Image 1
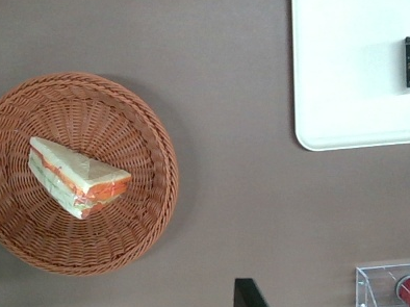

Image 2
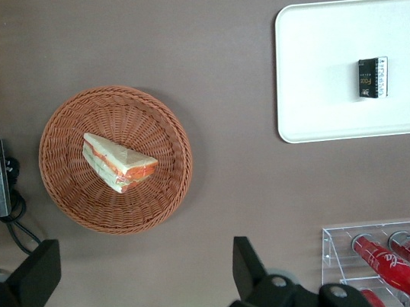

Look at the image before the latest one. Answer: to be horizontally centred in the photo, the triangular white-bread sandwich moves right.
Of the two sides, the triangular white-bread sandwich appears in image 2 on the left.
